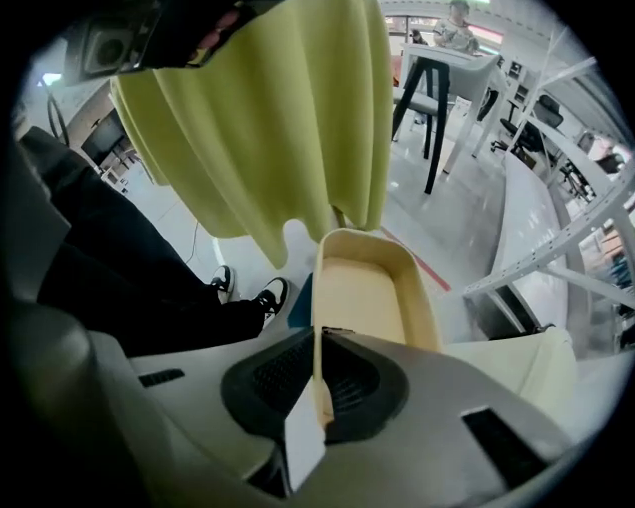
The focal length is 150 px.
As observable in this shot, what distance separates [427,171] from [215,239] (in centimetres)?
138.2

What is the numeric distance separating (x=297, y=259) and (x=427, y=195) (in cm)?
76.7

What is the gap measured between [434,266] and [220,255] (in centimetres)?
99.4

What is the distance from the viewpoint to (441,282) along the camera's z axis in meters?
0.473

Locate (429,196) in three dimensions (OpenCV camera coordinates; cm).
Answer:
(60.9, -31.0, 67.6)

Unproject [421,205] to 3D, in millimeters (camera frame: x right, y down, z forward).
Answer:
(526, -243, 651)

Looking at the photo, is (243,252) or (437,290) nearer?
(437,290)

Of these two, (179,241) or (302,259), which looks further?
(179,241)

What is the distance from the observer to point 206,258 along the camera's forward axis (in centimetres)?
71.7

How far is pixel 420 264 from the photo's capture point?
1.701 feet

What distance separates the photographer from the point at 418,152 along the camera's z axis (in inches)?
34.85

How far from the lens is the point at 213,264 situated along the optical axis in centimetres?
69.4

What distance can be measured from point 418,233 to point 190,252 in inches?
48.24

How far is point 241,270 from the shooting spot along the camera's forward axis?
2.156 ft

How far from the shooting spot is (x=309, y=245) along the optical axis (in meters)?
0.662

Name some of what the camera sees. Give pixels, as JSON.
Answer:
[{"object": "cream container", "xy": [368, 289]}]

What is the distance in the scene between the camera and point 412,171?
0.780 metres

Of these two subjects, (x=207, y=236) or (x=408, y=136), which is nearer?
(x=207, y=236)
